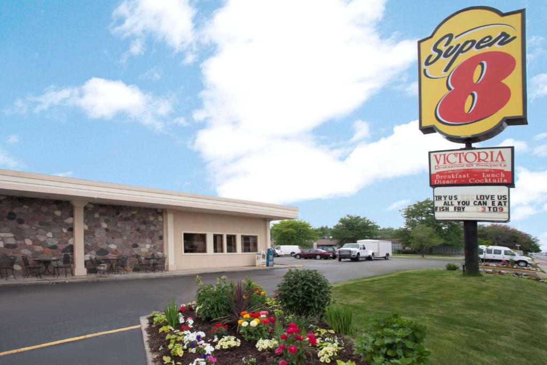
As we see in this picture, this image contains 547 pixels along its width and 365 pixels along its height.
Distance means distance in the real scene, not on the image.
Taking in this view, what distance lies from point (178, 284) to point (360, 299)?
290 inches

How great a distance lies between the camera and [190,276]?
18000mm

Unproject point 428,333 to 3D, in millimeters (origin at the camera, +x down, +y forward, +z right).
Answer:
(2745, 6871, 2818)

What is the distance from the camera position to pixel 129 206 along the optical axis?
64.7 ft

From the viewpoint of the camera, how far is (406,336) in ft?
13.5

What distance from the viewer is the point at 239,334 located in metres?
5.92

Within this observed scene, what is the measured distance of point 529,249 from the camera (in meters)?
73.4

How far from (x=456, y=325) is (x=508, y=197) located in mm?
9859

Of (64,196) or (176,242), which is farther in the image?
(176,242)

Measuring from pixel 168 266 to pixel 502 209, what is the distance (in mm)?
16479

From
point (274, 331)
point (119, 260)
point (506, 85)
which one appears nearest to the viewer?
point (274, 331)

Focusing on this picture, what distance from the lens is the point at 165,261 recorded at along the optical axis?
20750 millimetres

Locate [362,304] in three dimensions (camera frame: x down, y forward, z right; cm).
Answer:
(305, 941, 222)

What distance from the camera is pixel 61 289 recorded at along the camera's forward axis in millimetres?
12836

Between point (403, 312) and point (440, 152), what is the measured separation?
33.7ft

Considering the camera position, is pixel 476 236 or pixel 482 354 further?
pixel 476 236

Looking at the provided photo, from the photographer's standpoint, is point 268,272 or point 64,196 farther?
point 268,272

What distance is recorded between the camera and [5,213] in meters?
15.6

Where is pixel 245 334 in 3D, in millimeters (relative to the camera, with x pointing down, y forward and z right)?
(2227, 5535, -404)

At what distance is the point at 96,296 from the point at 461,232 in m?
69.7

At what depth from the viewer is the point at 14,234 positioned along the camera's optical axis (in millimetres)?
15719

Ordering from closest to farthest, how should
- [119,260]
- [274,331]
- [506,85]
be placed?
[274,331] → [506,85] → [119,260]

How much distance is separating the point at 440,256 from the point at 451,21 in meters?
49.8
